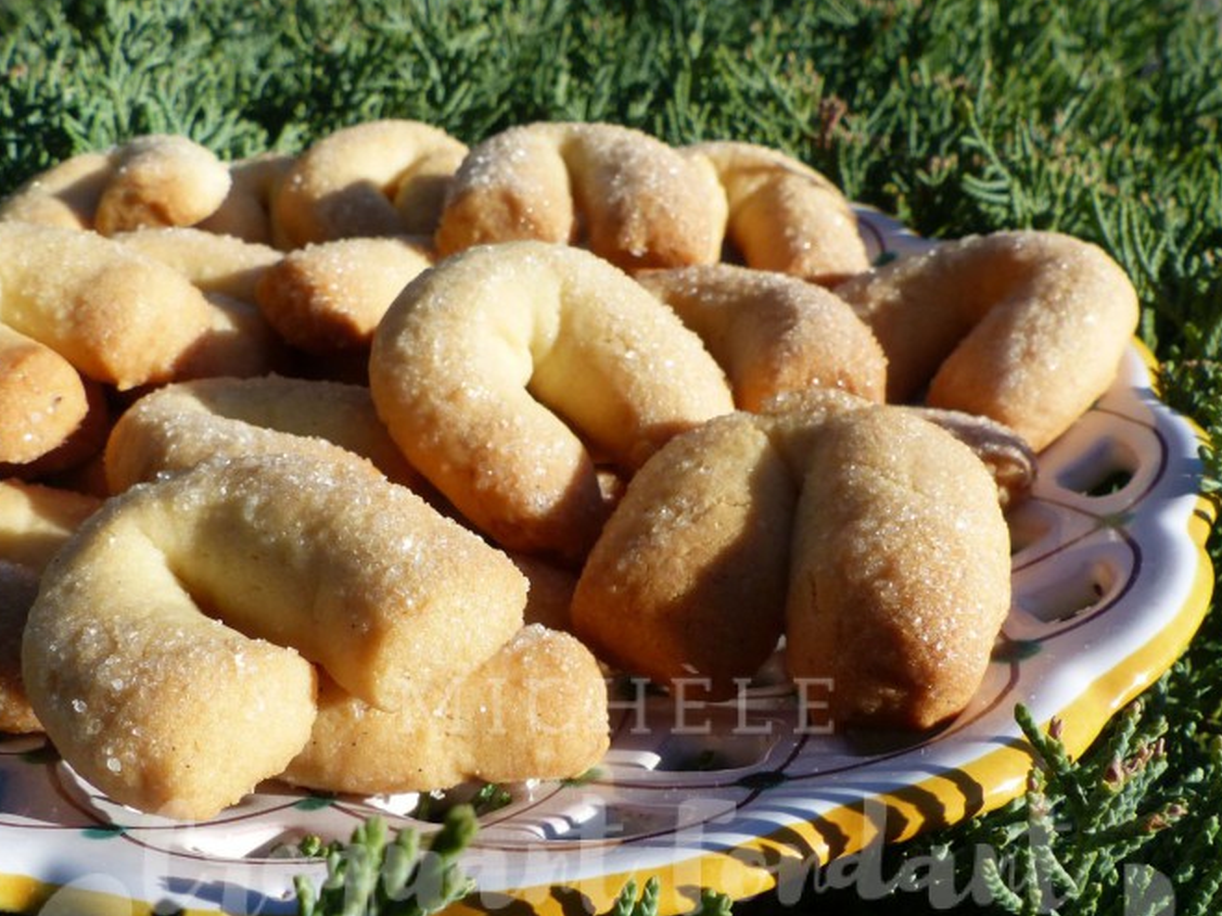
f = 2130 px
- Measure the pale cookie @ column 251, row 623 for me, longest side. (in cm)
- The span of the pale cookie @ column 251, row 623 along its longest direction is 5.9 centimetres.
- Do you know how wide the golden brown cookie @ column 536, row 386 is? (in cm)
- Edge to edge, the golden brown cookie @ column 536, row 386 spans 5.2 centimetres.
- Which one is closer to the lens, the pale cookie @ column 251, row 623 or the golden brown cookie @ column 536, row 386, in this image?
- Checking the pale cookie @ column 251, row 623 against the golden brown cookie @ column 536, row 386, the one with less depth is the pale cookie.
